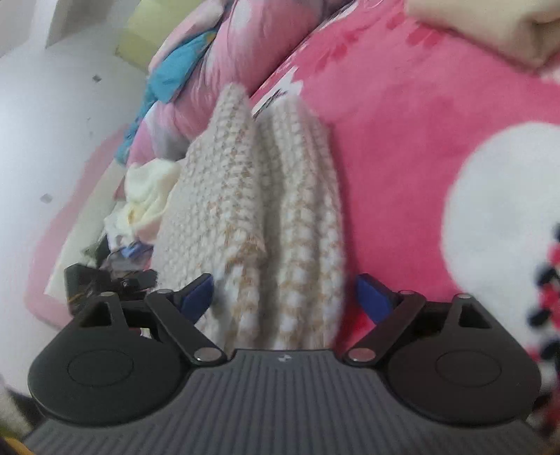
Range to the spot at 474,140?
About 12.0 cm
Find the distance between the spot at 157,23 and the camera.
About 173.4 cm
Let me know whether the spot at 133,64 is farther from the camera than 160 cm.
Yes
